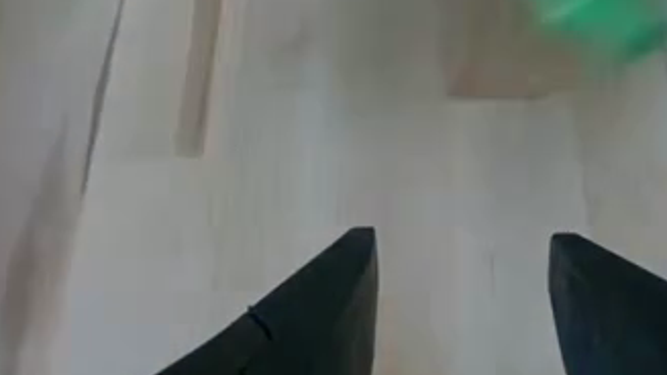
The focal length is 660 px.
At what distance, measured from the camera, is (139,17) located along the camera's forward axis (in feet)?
0.911

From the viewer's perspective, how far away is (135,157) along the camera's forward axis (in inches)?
9.93

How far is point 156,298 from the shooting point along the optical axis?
0.229 m

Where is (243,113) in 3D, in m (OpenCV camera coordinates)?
(-0.033, -0.028, 0.249)

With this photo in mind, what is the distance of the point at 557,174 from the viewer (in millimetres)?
213

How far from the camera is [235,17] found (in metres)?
0.267

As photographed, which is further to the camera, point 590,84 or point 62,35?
point 62,35

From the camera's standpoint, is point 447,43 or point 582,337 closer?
point 582,337

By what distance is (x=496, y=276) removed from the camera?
20.6cm

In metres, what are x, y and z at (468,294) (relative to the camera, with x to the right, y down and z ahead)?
(0.042, 0.033, 0.206)

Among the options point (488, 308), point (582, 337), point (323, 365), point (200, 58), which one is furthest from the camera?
point (200, 58)

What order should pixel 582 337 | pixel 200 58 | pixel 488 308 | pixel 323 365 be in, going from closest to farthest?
pixel 323 365 < pixel 582 337 < pixel 488 308 < pixel 200 58

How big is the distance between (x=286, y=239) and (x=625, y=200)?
11.2 centimetres

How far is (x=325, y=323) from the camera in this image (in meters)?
0.074

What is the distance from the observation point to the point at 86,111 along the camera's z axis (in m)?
0.265

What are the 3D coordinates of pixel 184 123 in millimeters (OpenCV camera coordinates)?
(-55, -24, 253)

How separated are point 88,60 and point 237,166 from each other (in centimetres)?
8.5

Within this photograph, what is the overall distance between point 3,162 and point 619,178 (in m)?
0.226

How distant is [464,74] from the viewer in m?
0.235

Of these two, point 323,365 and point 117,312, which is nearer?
point 323,365

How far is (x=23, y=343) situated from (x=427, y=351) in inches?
5.30
